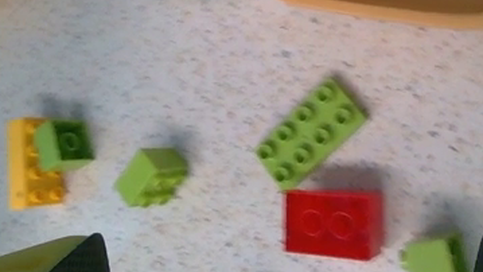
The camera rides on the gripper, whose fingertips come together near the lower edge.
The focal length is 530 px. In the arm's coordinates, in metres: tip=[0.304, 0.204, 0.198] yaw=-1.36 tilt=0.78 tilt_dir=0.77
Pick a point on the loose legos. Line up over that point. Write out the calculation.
Loose legos: at (332, 224)
Going straight down, the gripper lands at: (469, 195)
Offset right in the image ≈ -0.063 m
Offset up in the image ≈ -0.014 m
Image right, in the arm's axes = (cos(yaw), sin(yaw)) = (cos(-1.36), sin(-1.36)) = (0.209, -0.978)
Image up, in the arm's axes = (-sin(yaw), cos(yaw)) = (0.978, 0.209)
Move = offset right · image right + offset up · image up = -0.063 · (0.209, -0.978) + (-0.014) · (0.978, 0.209) = (-0.027, 0.059) m
New position = tip + move = (0.304, 0.204) + (-0.027, 0.059) = (0.277, 0.263) m
Distance to move = √((-0.027)² + 0.059²) = 0.065 m
Lined up before moving (within 0.02 m)? 0.065 ≥ 0.02, so no
